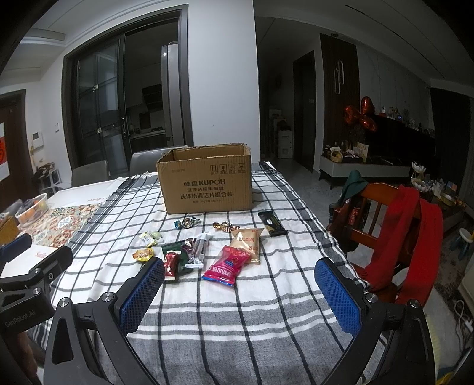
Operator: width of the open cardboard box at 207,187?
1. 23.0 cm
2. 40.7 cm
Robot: 1
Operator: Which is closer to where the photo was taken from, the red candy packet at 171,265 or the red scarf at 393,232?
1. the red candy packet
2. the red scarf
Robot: 1
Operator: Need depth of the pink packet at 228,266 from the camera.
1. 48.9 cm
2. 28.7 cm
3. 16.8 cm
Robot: 2
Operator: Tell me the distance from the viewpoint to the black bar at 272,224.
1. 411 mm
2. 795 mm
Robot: 1
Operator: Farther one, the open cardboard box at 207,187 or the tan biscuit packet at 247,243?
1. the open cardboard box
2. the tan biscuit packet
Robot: 1
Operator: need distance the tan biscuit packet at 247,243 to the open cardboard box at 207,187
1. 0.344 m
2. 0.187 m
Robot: 2
